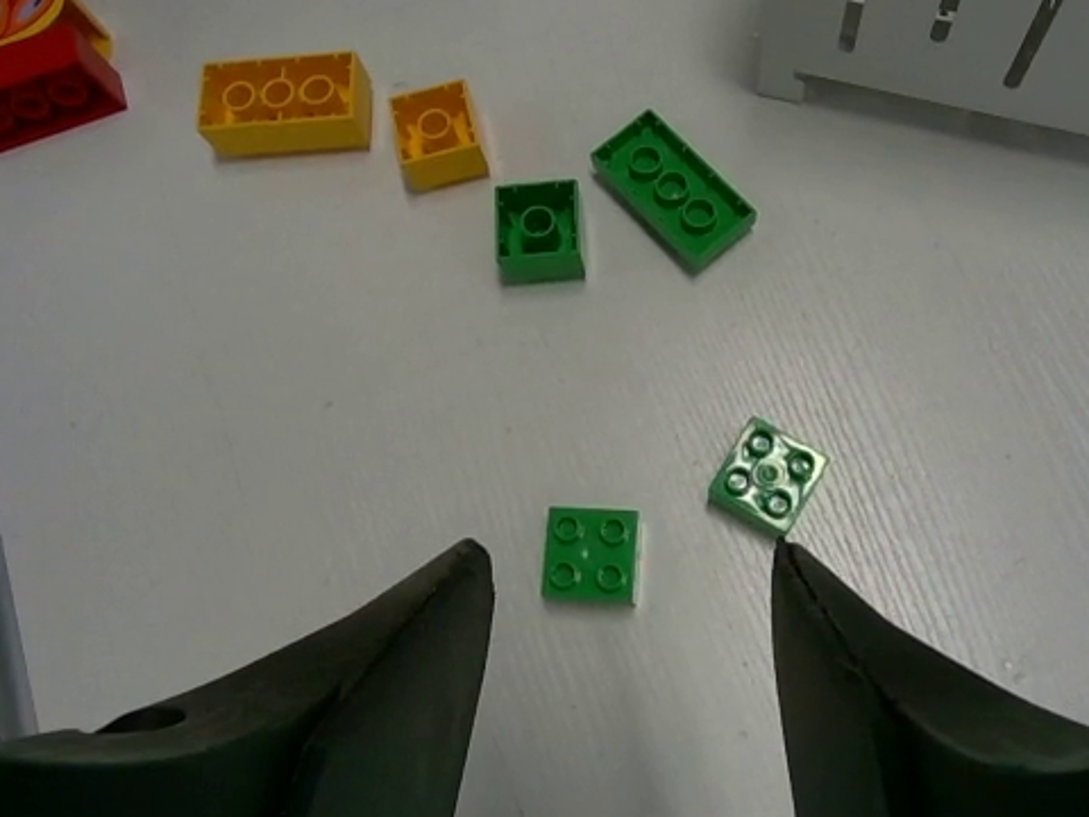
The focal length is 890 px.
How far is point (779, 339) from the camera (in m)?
0.343
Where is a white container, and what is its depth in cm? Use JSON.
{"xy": [1076, 10], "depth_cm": 28.5}
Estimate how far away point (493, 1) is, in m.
0.387
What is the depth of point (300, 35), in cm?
38.8
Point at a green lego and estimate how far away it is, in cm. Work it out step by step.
Position in the image: (593, 557)
Edges: (587, 602), (594, 509)
Size in the image = √((594 − 587)² + (602 − 509)²) = 93 px
Actual size ≈ 3.2 cm
Distance = focal length × actual size ÷ size in the image = 890 × 3.2 ÷ 93 = 30.6 cm
